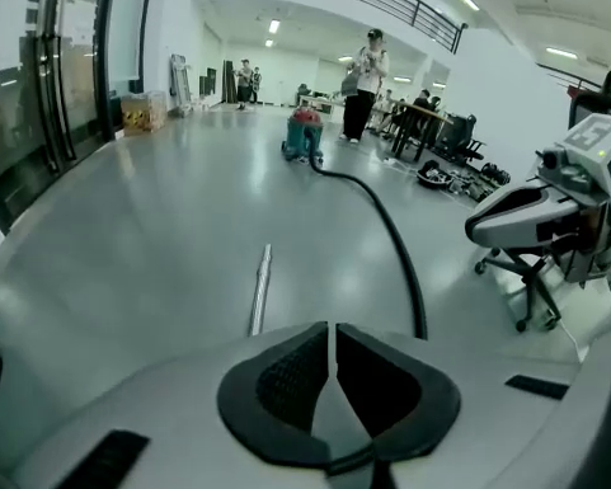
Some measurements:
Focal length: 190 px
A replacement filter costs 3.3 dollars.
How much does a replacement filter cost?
A replacement filter costs 3.3 dollars.
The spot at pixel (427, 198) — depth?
The scene depth at the spot at pixel (427, 198) is 1.47 m.
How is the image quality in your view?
The view is wide and distorted like a fisheye lens, with a greenish tint and some softness in the distance.
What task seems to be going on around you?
It looks like you may be getting ready to vacuum the floor.
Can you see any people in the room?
Yes, several people.
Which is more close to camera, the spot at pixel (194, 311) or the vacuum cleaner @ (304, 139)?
Measured from the camera, the closer of the spot at pixel (194, 311) and the vacuum cleaner @ (304, 139) is the spot at pixel (194, 311).
